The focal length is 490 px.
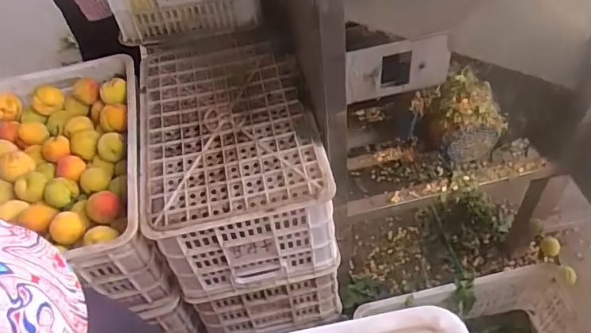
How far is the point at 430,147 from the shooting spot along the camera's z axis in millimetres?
1190

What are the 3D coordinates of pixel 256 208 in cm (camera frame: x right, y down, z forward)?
(-6.8, 7.3, 84.6)

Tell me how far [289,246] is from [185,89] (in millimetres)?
399

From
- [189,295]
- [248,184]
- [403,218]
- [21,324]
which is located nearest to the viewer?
[21,324]

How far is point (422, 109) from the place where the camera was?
117.1 cm

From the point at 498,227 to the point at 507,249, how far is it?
0.249 feet

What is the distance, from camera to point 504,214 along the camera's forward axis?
1580mm

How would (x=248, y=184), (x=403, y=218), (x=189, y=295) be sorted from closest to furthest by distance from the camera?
(x=248, y=184), (x=189, y=295), (x=403, y=218)

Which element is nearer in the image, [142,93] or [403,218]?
[142,93]

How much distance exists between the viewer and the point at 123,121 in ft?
3.427

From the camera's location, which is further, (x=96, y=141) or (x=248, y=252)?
(x=96, y=141)

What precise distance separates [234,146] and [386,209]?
0.410 meters

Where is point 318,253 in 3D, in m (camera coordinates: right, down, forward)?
(0.046, 0.175, 0.992)

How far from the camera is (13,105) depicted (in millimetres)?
1108

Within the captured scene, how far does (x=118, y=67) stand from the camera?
1.116 m

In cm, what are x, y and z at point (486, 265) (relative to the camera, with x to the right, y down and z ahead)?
(60.8, 31.4, 155.9)

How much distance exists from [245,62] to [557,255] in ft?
3.802

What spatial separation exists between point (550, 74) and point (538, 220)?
670mm

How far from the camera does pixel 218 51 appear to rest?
3.801ft

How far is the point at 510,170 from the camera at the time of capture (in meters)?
1.176

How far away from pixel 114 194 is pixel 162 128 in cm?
15.8

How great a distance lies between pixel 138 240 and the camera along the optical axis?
0.856 metres

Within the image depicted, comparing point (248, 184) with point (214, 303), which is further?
point (214, 303)
